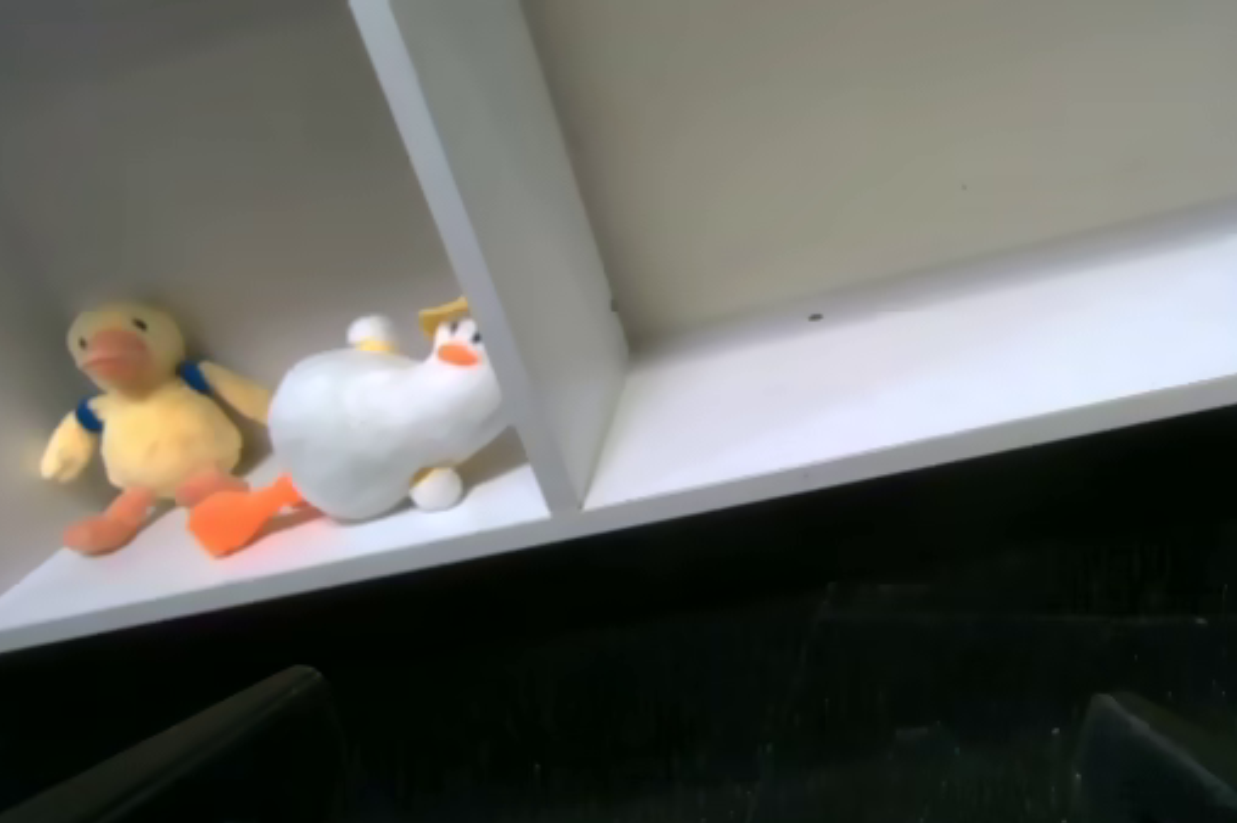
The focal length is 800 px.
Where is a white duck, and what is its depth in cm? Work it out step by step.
Location: (383, 417)
Edge pixels: (323, 353), (358, 520)
Span in pixels = √((358 - 323)² + (520 - 353)²) = 171 px
Physical span ≈ 7.5 cm
Distance = focal length × physical span / span in pixels = 800 × 7.5 / 171 = 35.1 cm
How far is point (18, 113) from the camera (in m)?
0.390
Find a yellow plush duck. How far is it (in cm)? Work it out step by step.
Location: (171, 441)
Edge pixels: (133, 537), (178, 327)
Span in pixels = √((178 - 133)² + (537 - 327)²) = 215 px
Physical span ≈ 11.3 cm
Distance = focal length × physical span / span in pixels = 800 × 11.3 / 215 = 42.0 cm
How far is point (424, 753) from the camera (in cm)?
35.4
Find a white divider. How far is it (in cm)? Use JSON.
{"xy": [454, 52], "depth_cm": 29.2}
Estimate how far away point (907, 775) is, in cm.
28.4
